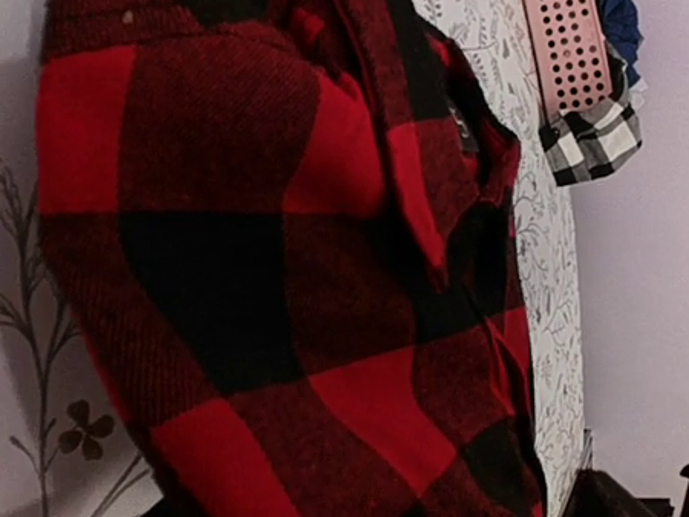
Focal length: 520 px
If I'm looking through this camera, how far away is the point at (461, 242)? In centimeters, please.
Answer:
15.7 centimetres.
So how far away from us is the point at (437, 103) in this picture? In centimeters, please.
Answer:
14.4 centimetres.
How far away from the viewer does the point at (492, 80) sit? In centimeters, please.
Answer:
38.4 centimetres.
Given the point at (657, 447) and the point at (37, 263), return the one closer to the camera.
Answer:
The point at (37, 263).
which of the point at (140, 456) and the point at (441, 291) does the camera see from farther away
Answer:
The point at (441, 291).
